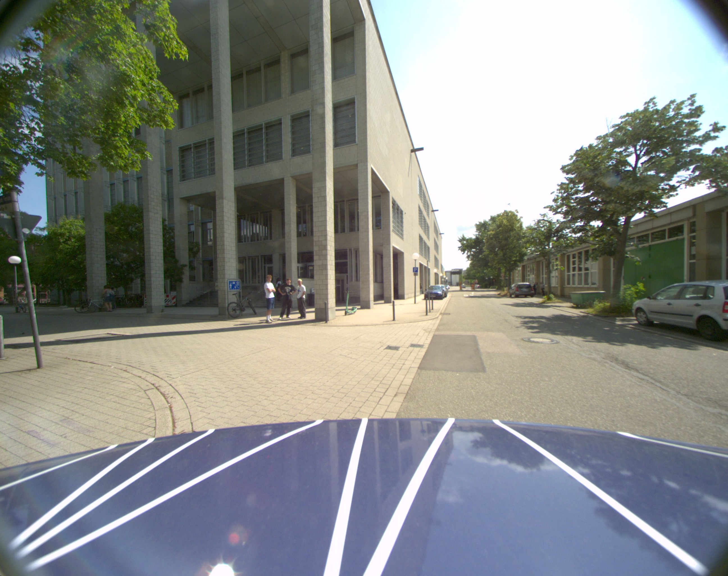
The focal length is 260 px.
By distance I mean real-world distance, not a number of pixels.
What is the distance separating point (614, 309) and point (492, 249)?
23.5 metres

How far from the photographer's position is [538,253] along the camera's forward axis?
20.1 m

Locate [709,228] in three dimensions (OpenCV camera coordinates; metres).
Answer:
(13.97, -2.52, 10.39)

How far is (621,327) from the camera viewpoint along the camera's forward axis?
905cm

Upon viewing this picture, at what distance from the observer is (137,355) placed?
5.87m

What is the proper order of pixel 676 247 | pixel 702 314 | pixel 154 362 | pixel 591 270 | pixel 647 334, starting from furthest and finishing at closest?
pixel 591 270 > pixel 676 247 > pixel 647 334 > pixel 702 314 > pixel 154 362

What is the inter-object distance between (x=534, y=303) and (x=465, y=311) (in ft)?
26.7

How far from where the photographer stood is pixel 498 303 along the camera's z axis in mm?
19922

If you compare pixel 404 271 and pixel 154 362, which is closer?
pixel 154 362

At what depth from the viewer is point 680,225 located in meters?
12.1

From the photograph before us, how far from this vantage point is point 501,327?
949 centimetres

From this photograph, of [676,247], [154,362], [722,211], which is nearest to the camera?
[154,362]

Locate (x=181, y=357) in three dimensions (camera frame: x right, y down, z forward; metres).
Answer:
(-4.11, 1.48, 5.72)

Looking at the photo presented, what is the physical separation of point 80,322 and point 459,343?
54.7ft

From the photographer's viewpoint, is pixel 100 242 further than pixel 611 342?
Yes

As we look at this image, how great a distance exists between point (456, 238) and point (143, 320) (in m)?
61.9

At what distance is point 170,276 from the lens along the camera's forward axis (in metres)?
20.4

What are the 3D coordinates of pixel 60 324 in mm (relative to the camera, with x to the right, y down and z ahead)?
(-13262, 1486, 11131)

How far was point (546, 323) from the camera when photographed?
10.4 meters

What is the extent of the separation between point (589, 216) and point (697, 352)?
27.6 ft

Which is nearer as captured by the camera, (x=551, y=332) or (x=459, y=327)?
(x=551, y=332)

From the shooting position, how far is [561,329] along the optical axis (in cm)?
898

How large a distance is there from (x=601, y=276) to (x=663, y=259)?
15.9 ft
